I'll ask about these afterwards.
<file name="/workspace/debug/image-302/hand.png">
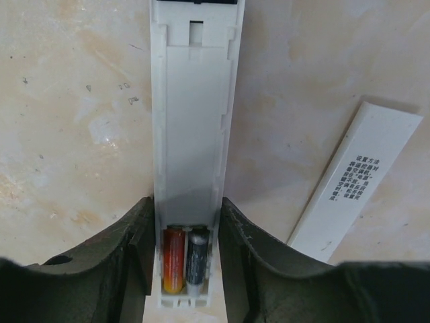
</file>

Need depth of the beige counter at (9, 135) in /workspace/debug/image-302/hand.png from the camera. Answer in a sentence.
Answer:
The depth is 125 mm.
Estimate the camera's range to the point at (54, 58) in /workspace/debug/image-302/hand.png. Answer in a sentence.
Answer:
It's roughly 111 mm from the lens.
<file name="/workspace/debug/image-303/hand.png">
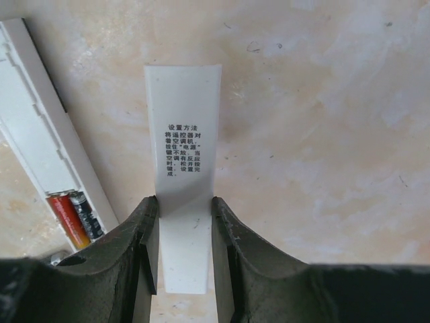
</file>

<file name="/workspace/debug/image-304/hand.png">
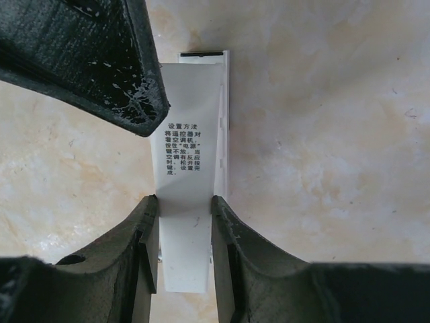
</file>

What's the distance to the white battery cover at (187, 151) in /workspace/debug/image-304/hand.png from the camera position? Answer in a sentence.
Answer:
I'd say 128 mm.
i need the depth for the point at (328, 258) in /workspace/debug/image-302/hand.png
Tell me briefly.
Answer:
Close to 183 mm.
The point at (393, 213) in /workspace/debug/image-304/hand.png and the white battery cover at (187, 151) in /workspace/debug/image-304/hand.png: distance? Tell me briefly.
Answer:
Close to 162 mm.
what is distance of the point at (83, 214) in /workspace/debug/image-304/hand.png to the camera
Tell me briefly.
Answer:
Around 244 mm.
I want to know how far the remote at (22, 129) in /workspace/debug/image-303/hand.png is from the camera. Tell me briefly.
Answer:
Somewhere near 143 mm.
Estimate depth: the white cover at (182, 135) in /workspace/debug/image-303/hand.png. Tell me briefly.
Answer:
About 121 mm.
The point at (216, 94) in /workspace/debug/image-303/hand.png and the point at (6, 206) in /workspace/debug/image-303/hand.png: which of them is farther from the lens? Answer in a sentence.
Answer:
The point at (6, 206) in /workspace/debug/image-303/hand.png is further away.
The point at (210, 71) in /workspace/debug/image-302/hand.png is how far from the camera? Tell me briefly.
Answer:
Roughly 96 mm.
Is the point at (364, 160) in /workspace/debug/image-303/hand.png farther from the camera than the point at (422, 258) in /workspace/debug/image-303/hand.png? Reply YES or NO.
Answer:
NO
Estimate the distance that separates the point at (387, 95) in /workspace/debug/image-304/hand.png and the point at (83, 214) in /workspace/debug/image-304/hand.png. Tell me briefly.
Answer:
About 242 mm, straight-line.
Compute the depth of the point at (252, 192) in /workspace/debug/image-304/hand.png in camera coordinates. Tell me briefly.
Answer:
Approximately 216 mm.
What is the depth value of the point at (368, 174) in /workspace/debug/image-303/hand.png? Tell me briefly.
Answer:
200 mm, roughly.
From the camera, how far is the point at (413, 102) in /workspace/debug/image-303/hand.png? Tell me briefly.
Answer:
Roughly 176 mm from the viewpoint.
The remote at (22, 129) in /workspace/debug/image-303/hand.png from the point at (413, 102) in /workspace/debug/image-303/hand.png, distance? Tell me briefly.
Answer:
About 218 mm apart.
